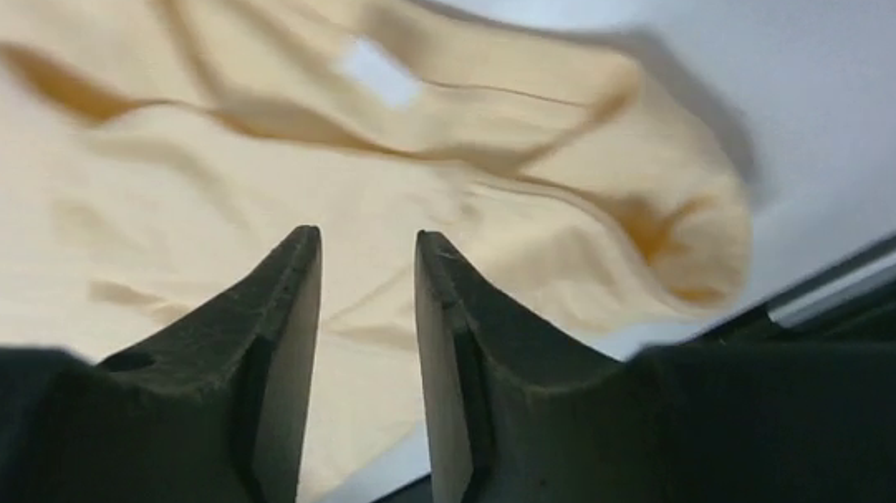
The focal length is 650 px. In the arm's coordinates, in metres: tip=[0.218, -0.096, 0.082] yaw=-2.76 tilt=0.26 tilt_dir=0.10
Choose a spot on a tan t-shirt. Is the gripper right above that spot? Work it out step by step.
Tan t-shirt: at (183, 95)
Spot straight below the gripper: (430, 50)
Error right in the image ≈ -0.092 m
Error up in the image ≈ -0.039 m
Image right, in the arm's axes = (cos(yaw), sin(yaw)) = (cos(-2.76), sin(-2.76)) = (-0.928, -0.372)
Image up, in the arm's axes = (-sin(yaw), cos(yaw)) = (0.372, -0.928)
Move = error right × image right + error up × image up = -0.092 × (-0.928, -0.372) + (-0.039) × (0.372, -0.928) = (0.071, 0.070) m
Goal = tip + move = (0.218, -0.096) + (0.071, 0.070) = (0.289, -0.026) m
Distance to move = √(0.071² + 0.070²) = 0.100 m
Lined up (within 0.02 m)? 0.100 ≥ 0.02, so no
